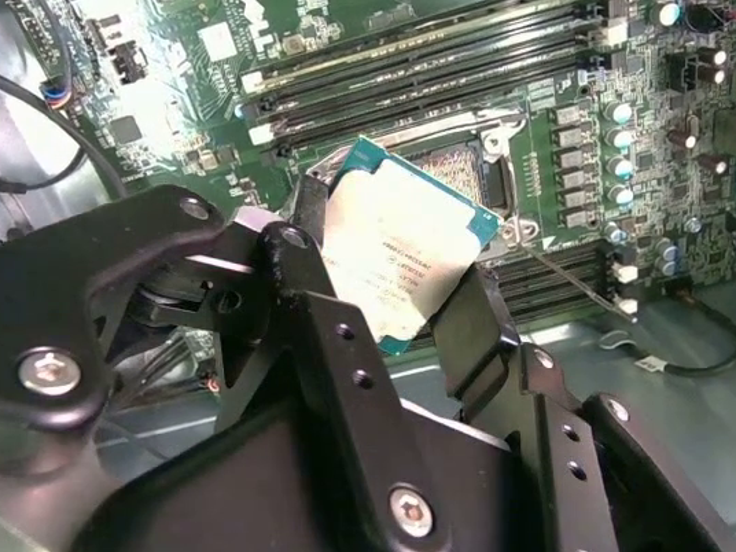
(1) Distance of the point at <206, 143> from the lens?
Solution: 24.5 cm
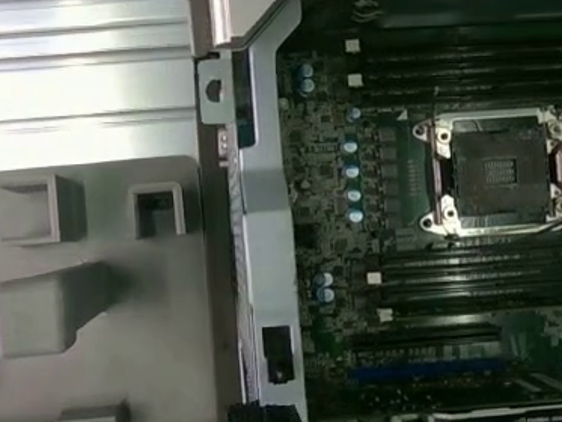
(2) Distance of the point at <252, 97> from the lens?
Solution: 22.3 cm
